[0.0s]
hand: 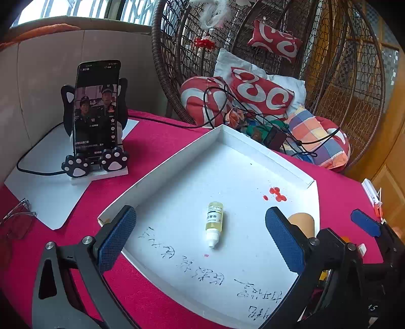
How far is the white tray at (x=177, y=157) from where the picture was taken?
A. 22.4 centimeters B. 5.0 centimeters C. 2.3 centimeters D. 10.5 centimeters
A.
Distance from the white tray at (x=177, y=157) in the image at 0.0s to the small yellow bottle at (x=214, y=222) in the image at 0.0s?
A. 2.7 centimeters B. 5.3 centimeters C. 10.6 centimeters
C.
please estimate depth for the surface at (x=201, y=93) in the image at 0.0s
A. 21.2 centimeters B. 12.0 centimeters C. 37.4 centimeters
C.
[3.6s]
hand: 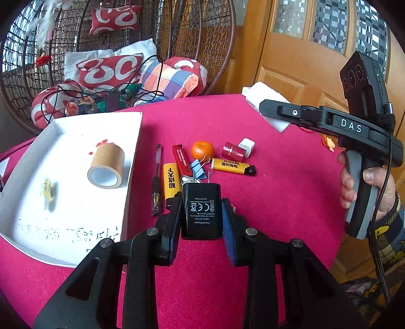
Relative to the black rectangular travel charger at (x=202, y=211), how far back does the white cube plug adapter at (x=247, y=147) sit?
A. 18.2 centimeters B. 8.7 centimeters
A.
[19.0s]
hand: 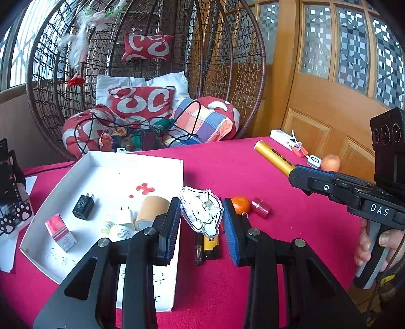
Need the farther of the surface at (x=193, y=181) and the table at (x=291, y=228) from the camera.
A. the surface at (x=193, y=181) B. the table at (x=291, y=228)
A.
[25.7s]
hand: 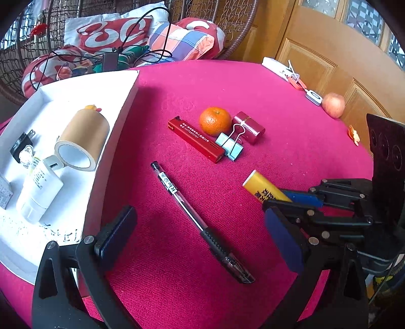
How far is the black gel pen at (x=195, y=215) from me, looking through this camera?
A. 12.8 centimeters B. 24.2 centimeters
A.
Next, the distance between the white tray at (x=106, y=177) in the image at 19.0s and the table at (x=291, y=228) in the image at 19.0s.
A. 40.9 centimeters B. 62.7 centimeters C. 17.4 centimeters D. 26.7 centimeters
A.
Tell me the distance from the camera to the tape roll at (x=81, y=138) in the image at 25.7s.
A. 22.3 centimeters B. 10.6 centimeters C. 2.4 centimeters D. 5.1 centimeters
B.
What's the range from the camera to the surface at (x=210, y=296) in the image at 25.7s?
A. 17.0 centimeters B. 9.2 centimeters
B.
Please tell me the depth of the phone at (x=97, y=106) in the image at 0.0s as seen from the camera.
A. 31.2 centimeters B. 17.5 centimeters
B.
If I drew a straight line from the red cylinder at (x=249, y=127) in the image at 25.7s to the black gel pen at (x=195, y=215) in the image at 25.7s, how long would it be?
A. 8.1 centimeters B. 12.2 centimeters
B.
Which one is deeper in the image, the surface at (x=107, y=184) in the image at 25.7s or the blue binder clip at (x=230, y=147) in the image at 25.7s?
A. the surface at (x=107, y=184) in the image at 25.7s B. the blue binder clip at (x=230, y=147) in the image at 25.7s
B.
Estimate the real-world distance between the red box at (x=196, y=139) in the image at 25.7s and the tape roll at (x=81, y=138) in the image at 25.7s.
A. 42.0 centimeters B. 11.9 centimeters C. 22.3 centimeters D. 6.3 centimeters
B.
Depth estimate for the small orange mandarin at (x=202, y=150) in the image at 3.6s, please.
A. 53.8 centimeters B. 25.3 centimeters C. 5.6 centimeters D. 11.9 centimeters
B.
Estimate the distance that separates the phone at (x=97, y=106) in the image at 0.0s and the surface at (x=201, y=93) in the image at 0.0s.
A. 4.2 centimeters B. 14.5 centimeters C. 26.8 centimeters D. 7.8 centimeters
C.
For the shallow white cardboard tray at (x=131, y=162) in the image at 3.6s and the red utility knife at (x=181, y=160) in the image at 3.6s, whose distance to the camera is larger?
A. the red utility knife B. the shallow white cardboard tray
A.
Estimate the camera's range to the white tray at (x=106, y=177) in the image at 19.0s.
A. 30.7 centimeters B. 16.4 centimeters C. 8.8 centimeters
A.
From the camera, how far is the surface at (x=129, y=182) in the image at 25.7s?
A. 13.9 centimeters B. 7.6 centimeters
A.
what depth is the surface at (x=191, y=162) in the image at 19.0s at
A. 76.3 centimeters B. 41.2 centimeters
B.
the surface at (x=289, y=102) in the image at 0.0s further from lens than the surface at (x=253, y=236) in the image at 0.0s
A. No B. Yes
B.
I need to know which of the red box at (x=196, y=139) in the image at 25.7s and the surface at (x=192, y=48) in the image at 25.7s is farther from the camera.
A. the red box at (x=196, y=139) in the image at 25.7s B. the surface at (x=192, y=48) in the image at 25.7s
B.
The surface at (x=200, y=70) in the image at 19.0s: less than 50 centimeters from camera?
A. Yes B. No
B.
